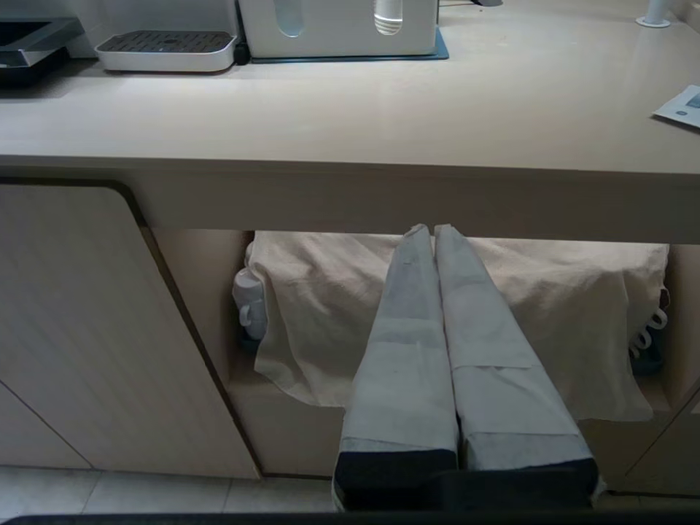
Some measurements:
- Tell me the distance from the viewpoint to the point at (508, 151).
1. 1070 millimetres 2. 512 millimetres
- 2
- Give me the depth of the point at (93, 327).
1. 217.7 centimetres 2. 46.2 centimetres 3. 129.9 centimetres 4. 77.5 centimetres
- 4
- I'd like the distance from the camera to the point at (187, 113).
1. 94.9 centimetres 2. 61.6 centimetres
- 2
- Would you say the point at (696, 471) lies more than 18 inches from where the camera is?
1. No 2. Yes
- 2
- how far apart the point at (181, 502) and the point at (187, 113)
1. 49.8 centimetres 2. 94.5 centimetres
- 2
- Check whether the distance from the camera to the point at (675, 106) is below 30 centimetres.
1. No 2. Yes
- 1
